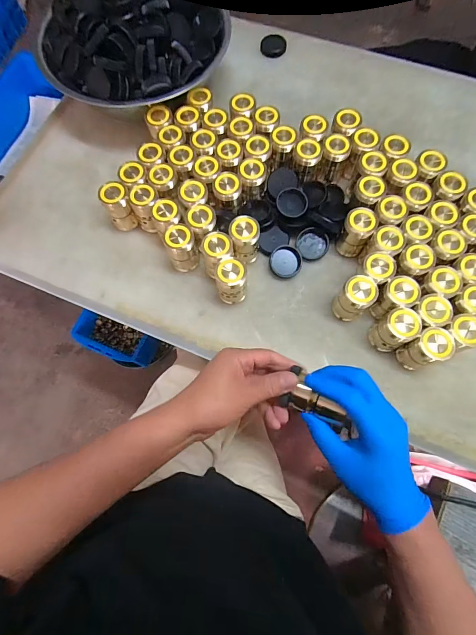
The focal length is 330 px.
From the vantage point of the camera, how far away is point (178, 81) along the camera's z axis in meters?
0.454

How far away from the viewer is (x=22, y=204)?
1.609ft

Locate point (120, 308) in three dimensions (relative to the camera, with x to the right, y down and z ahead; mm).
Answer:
(-161, -13, 448)

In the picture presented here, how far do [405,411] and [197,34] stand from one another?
0.590 metres

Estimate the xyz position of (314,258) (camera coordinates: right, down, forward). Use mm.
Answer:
(106, -81, 454)

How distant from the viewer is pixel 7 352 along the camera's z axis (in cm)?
121.8

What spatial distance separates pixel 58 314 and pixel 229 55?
3.643 ft

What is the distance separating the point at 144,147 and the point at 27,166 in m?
0.218

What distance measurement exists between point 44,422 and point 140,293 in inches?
37.33

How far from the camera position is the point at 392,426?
31.0 centimetres

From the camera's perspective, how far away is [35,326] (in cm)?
127.9

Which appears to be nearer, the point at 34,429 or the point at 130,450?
the point at 130,450

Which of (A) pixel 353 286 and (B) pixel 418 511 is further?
(A) pixel 353 286

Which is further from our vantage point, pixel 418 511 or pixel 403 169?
pixel 403 169

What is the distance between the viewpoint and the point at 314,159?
0.448m

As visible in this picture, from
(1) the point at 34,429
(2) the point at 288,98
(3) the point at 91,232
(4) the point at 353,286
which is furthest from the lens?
(1) the point at 34,429

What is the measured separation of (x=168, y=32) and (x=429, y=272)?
0.473 m

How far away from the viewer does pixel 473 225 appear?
401 mm

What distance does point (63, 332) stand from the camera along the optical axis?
1298mm

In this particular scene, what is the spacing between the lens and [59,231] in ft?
1.554

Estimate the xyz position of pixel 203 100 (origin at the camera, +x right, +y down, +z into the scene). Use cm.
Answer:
(-5.0, -31.5, 47.6)

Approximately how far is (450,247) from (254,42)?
19.26 inches

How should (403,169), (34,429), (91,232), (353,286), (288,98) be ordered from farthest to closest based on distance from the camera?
(34,429), (288,98), (91,232), (403,169), (353,286)
